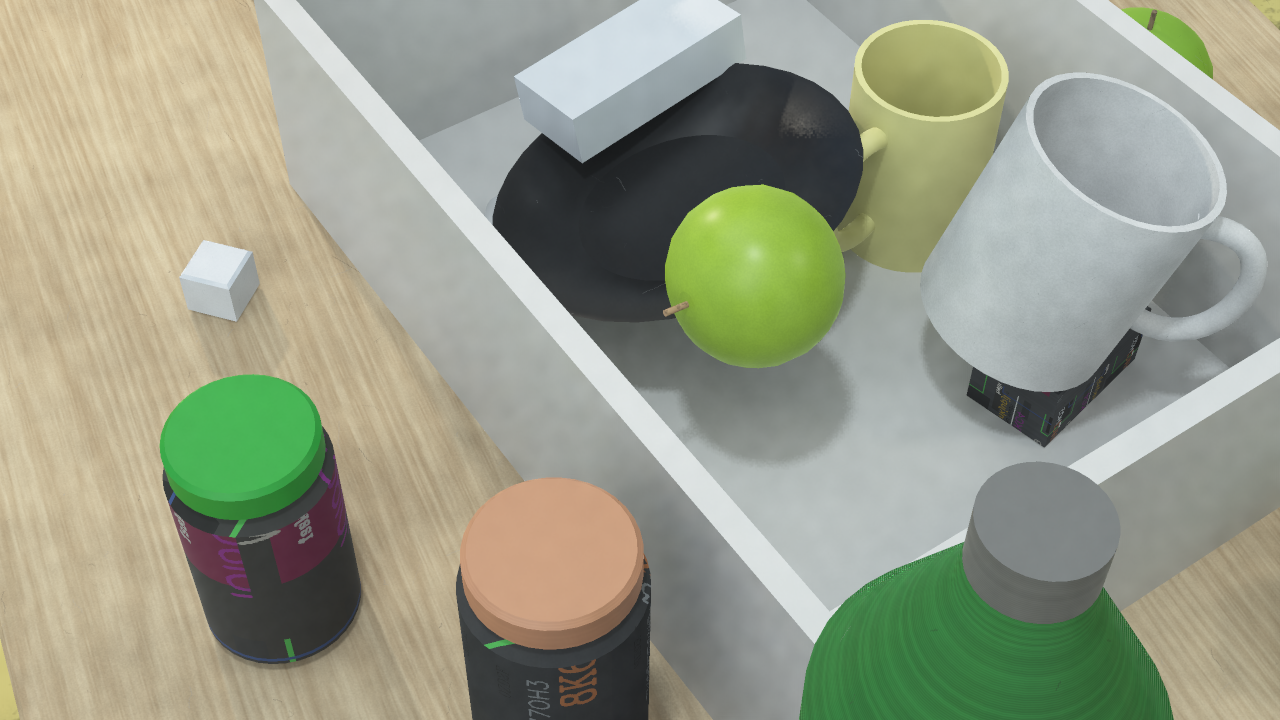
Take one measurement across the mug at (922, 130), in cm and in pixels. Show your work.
Real size ≈ 11.3 cm
Edges: (905, 271), (937, 21)
Size in pixels = √((937 - 905)² + (271 - 21)²) = 252 px
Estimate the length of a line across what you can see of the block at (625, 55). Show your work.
Real size ≈ 5.0 cm
Edges: (604, 22), (661, 112)
Size in pixels = √((661 - 604)² + (112 - 22)²) = 107 px
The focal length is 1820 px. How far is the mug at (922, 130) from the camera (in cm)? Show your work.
Depth = focal length × real size / size in pixels = 1820 × 11.3 / 252 = 81.6 cm
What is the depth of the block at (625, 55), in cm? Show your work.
Depth = focal length × real size / size in pixels = 1820 × 5.0 / 107 = 85.0 cm
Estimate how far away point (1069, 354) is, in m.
0.716
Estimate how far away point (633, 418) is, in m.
0.633
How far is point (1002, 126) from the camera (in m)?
0.865
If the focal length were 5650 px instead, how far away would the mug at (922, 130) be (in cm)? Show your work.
Depth = focal length × real size / size in pixels = 5650 × 11.3 / 252 = 253.4 cm
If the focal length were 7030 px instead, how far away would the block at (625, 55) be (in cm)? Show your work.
Depth = focal length × real size / size in pixels = 7030 × 5.0 / 107 = 328.5 cm
